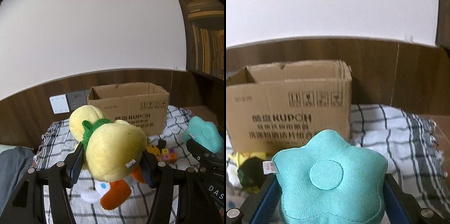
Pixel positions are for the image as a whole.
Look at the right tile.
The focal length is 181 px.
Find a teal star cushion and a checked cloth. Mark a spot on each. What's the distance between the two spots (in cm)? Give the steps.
Teal star cushion: pixel (330, 181), depth ≈ 10.0 cm
Checked cloth: pixel (386, 134), depth ≈ 38.7 cm
Offset in the image plane ≈ 12.7 cm
Depth offset = 38.7 - 10.0 = 28.7 cm
Distance = sqrt(offset in the image plane^2 + depth offset^2) = sqrt(12.7^2 + 28.7^2) = 31.4 cm
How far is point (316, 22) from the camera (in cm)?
40.6
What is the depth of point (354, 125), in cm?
42.8
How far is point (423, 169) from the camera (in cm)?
29.9
